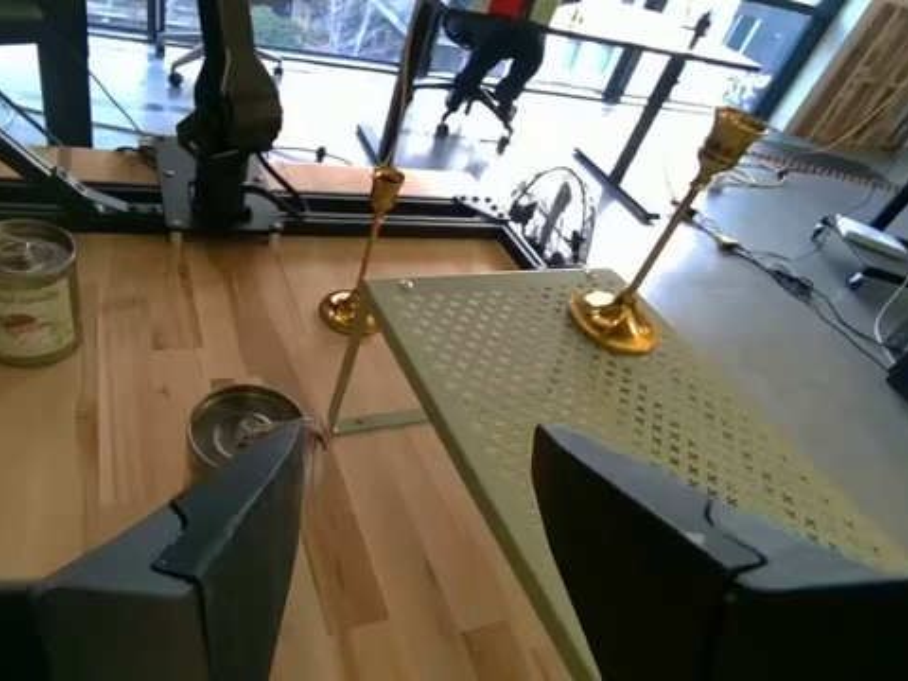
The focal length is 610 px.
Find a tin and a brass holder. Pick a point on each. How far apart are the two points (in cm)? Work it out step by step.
Tin: at (21, 252), depth ≈ 46.1 cm
Brass holder: at (610, 318), depth ≈ 43.1 cm
Difference across the image ≈ 43.7 cm
Depth difference = 46.1 - 43.1 = 3.0 cm
Total distance = sqrt(difference across the image^2 + depth difference^2) = sqrt(43.7^2 + 3.0^2) = 43.8 cm
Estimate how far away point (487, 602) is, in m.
0.43
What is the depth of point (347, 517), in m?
0.45
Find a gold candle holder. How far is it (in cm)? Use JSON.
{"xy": [335, 318], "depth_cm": 61.6}
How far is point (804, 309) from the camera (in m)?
2.78
